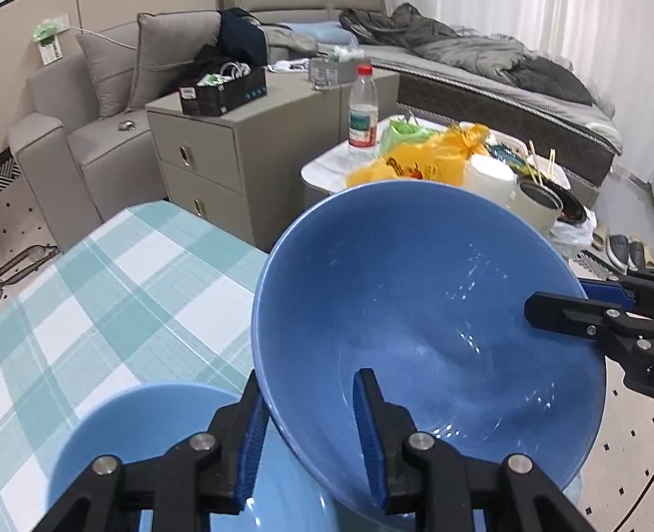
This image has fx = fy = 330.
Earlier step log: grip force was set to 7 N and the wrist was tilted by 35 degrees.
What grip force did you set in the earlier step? The grip force was set to 7 N.
Find which of the table at (62, 312) and the grey sofa at (111, 96) lies farther from the camera. grey sofa
Depth reading at the point at (389, 255) (meters)? Leave out the unit. 0.185
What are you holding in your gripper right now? A blue bowl
How much distance separates the camera from the grey cabinet at (213, 161) (meters)? Leave out the unit. 0.726
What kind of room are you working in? It looks like a living space with a sofa, a cabinet and a bed.
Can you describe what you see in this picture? Black gripper jaws are around a tilted blue bowl above a checked tablecloth with another blue dish on it, with a grey sofa, a drawer cabinet, a cluttered white table and a bed behind.
